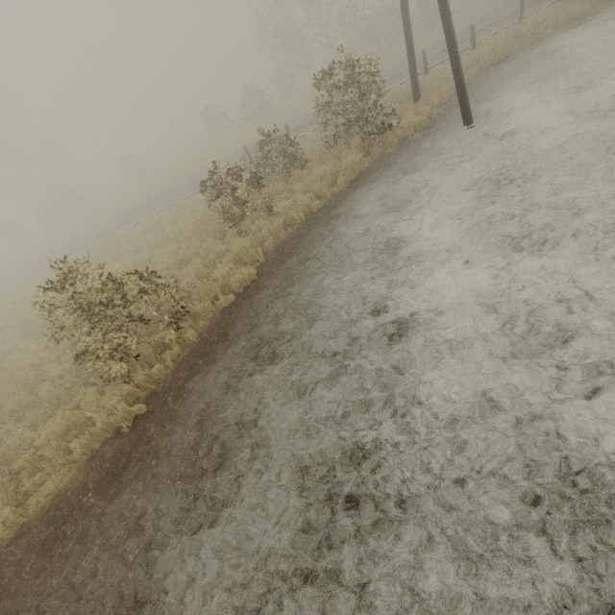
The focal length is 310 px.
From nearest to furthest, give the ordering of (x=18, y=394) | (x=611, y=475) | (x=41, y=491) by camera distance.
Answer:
(x=611, y=475), (x=41, y=491), (x=18, y=394)

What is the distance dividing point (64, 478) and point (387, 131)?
13.6 m

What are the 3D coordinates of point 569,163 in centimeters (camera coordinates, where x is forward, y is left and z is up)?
(658, -560, 307)

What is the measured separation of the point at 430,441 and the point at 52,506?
6.27m

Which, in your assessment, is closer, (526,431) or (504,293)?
(526,431)

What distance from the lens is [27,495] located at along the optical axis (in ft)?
18.6

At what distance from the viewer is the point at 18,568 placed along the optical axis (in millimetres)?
4629

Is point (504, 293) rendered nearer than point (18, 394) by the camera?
Yes

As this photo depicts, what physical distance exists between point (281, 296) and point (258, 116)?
2949cm

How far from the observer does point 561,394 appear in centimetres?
359

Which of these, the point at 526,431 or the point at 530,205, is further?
the point at 530,205

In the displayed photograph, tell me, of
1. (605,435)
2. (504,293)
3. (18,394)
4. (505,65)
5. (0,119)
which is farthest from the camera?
(0,119)

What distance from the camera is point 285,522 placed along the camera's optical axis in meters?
3.71

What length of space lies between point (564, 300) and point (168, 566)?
21.0ft

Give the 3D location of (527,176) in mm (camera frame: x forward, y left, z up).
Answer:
(6840, -4884, 2918)

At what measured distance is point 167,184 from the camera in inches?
910

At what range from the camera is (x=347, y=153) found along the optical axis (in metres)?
10.7

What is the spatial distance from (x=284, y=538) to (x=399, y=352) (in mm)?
2904

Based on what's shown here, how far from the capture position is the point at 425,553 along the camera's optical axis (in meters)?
3.05

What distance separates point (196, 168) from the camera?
965 inches

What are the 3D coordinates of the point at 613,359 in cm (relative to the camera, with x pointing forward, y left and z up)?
(364, -363, -62)

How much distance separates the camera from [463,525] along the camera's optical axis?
122 inches

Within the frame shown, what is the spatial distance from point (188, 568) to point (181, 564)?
0.44 feet
